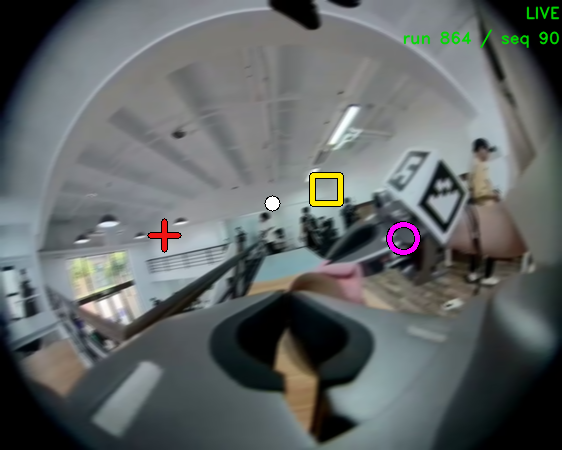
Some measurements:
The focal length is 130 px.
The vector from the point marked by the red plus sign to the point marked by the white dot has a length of six hundred four centimetres.
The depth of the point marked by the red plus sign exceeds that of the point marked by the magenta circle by five hundred forty-seven centimetres.
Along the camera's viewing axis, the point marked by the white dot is six hundred twenty-four centimetres out.
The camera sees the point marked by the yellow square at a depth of six hundred forty-four centimetres.
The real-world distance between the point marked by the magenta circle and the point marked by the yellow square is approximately six hundred eighty-five centimetres.
